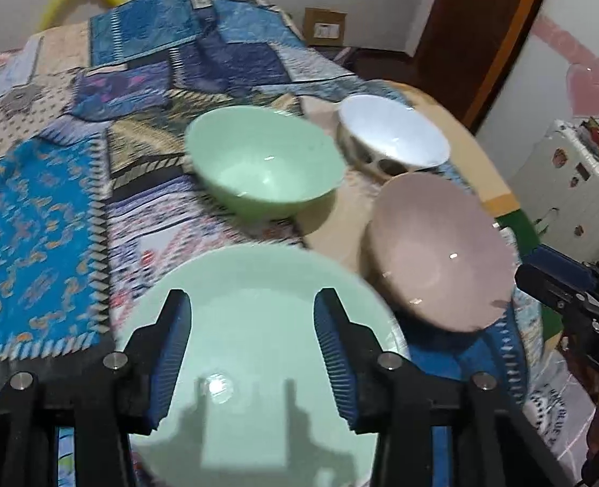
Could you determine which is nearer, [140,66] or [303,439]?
[303,439]

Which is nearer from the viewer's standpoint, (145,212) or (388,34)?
(145,212)

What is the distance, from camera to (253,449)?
0.589 feet

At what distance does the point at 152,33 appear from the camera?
1.824ft

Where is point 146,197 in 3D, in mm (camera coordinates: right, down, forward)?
(-141, -41, 280)

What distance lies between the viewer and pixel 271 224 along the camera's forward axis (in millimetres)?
292

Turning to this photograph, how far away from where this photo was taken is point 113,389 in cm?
6.4

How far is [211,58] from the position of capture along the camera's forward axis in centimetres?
48.3

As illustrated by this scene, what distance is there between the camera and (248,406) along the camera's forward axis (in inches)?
7.84

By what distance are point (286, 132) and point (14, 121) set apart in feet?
1.521

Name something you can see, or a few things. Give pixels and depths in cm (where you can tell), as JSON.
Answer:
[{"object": "white bowl", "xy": [394, 136], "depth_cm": 41.9}, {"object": "white suitcase", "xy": [576, 185]}, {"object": "green plate", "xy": [259, 373], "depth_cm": 21.5}, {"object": "pink plate", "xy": [442, 249], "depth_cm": 31.6}, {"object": "green bowl", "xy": [265, 163], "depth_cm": 33.9}, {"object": "bedspread", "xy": [28, 212], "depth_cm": 24.5}]

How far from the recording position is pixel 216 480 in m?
0.155

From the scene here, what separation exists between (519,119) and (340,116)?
1150 mm

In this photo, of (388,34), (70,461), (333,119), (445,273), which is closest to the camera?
(70,461)

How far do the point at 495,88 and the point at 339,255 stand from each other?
1.307 m

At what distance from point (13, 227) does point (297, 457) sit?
318 mm

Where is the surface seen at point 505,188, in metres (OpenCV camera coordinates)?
(0.294, -0.069, 0.397)

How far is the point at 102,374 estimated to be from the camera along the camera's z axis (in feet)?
0.219
